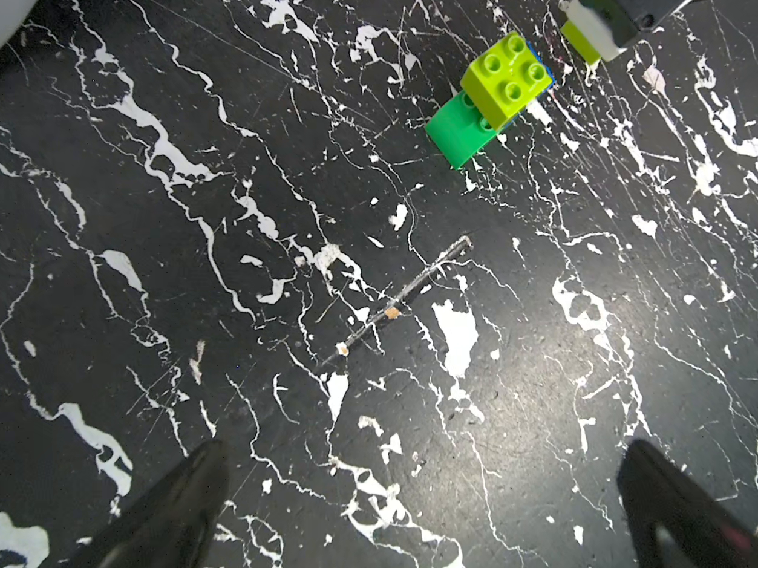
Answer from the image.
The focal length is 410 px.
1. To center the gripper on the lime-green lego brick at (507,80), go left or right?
Right.
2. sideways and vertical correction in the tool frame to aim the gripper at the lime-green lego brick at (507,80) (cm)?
3.9 cm to the right, then 6.2 cm up.
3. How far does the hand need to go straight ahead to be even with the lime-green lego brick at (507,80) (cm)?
14.8 cm.
